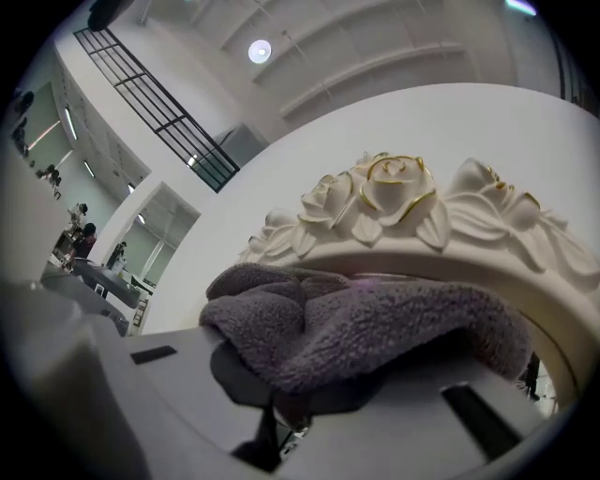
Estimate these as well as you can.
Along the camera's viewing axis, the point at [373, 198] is 8.0 centimetres out.
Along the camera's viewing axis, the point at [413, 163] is 6.3 centimetres out.
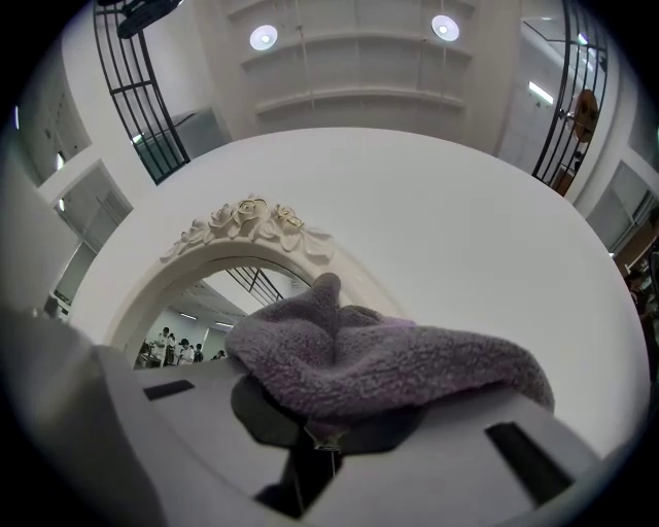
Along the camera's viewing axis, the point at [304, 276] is 14.9 centimetres out.
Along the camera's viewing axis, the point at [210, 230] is 20.1 centimetres out.
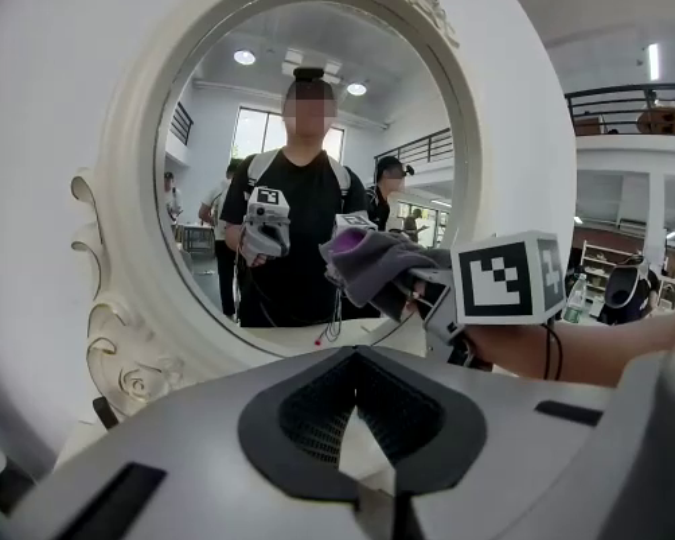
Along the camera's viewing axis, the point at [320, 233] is 63.8 centimetres out.
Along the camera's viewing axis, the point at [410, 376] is 7.6 centimetres out.
